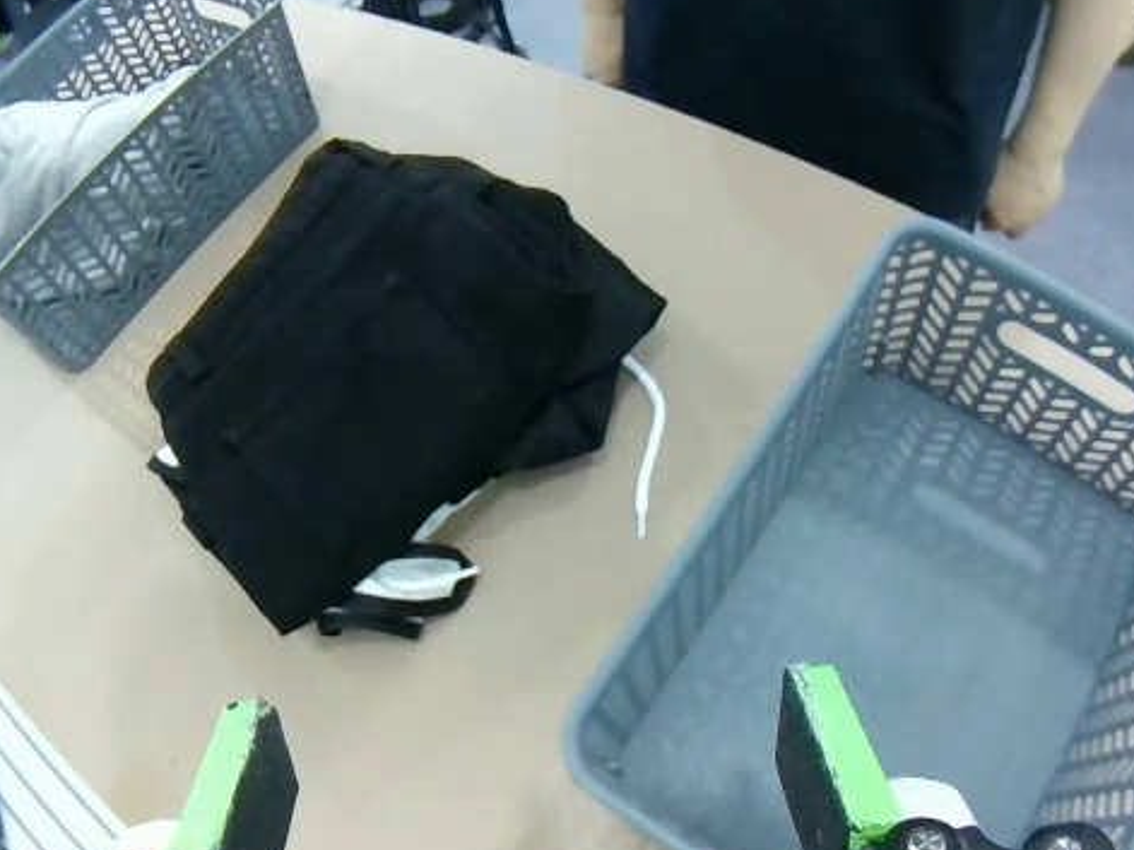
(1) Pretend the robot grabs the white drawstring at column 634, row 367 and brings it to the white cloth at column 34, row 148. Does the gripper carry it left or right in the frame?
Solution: Left
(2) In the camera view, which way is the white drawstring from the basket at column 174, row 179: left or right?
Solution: Right
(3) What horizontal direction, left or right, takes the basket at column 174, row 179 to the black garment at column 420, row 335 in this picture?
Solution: Right
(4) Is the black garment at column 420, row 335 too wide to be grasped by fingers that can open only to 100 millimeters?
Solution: Yes
